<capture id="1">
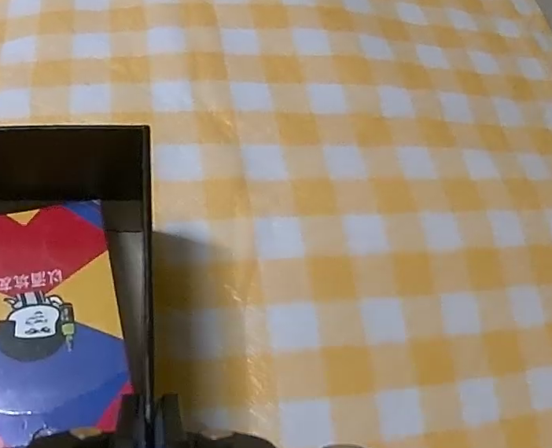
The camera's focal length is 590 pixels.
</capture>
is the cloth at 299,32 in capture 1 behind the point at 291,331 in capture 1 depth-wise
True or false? true
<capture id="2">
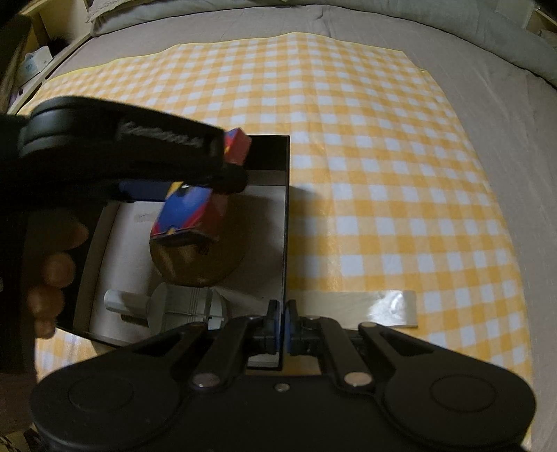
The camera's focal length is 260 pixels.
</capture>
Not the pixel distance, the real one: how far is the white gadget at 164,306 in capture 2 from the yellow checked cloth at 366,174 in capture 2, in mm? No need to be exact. 238
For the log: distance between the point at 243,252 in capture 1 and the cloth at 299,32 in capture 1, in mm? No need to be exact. 140
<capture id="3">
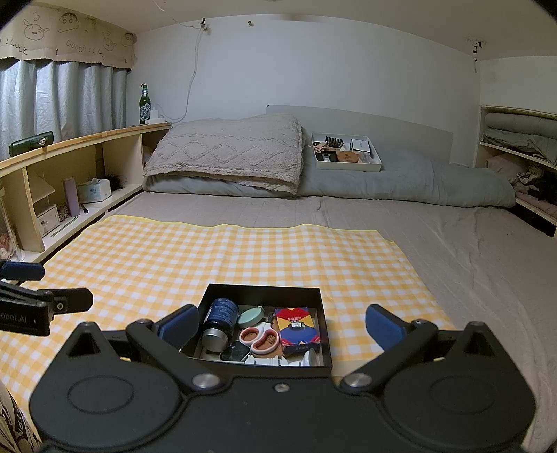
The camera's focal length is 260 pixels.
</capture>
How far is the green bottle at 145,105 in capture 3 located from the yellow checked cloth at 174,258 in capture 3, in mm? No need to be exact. 1115
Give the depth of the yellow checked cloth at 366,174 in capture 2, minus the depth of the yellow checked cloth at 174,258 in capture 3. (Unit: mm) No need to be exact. -372
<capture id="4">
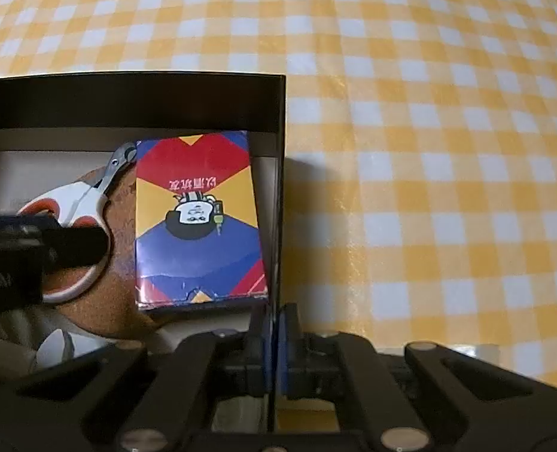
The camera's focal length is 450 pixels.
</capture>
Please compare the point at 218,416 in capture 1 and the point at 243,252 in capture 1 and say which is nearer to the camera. point at 218,416 in capture 1
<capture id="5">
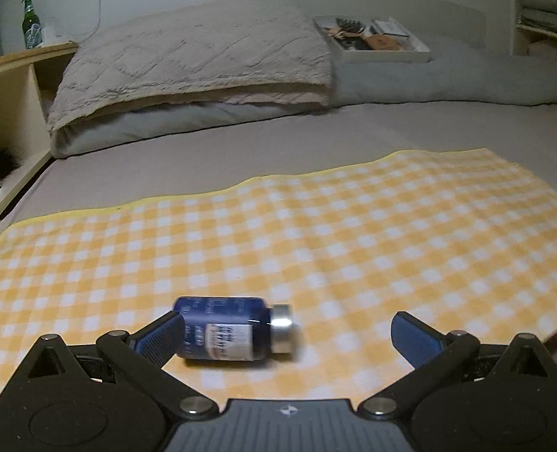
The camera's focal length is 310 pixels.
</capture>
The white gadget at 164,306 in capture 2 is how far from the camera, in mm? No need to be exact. 185
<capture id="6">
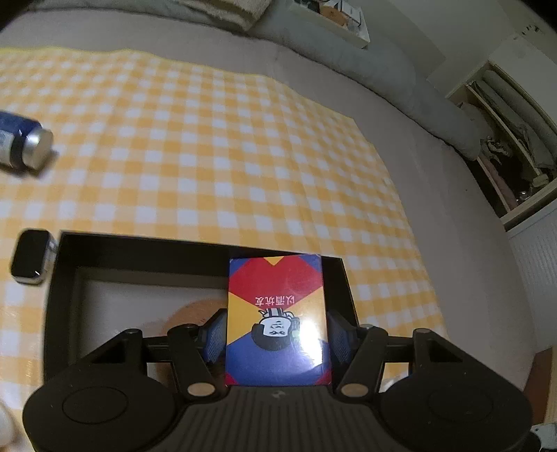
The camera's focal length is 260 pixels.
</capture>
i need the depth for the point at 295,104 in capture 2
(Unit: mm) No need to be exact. 315
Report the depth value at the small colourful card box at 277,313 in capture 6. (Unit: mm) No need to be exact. 135
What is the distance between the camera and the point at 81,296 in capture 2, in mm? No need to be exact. 188
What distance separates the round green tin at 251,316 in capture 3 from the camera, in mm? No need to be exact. 420
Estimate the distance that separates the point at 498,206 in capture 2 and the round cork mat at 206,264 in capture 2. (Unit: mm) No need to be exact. 361
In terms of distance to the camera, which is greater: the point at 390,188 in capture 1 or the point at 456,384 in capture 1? point at 390,188 in capture 1
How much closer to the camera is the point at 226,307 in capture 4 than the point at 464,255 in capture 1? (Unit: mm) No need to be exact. 51
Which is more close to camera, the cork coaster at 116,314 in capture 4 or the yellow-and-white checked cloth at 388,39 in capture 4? cork coaster
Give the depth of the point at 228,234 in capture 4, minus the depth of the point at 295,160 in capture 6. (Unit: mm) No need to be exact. -136
